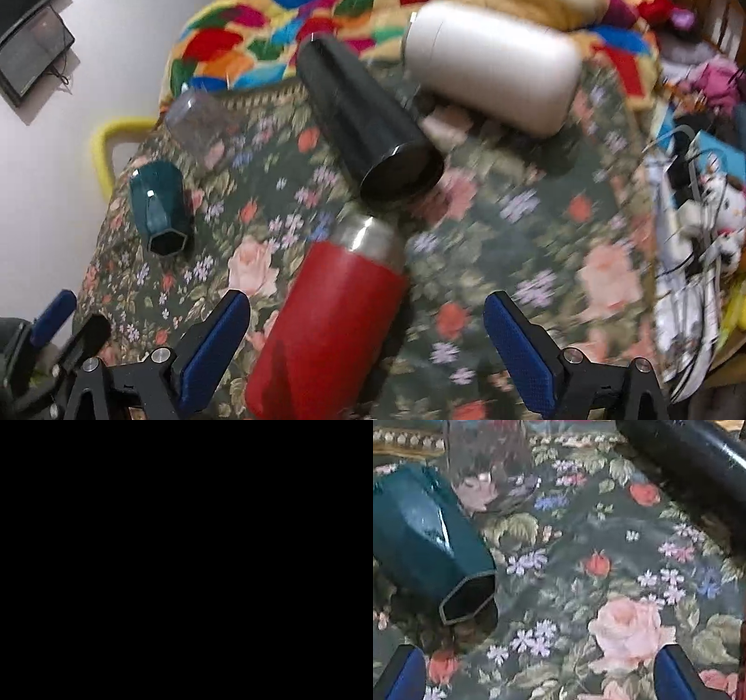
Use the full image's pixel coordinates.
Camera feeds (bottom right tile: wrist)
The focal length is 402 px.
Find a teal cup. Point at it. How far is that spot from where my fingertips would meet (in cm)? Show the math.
Where the fingertips would meet: at (540, 653), depth ≈ 13.1 cm
Teal cup: at (426, 543), depth ≈ 21.1 cm
Ahead = object depth - fingertip depth = 21.1 - 13.1 = 8.0 cm
Right of the fingertips ≈ -6.1 cm
Down from the fingertips ≈ -3.8 cm
Total distance = sqrt(ahead^2 + right^2 + down^2) = sqrt(8.0^2 + (-6.1)^2 + (-3.8)^2) = 10.8 cm
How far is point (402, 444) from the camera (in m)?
0.484
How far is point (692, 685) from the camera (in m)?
0.087
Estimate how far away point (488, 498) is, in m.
0.307
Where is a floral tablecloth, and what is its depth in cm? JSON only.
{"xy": [579, 651], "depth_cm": 22.5}
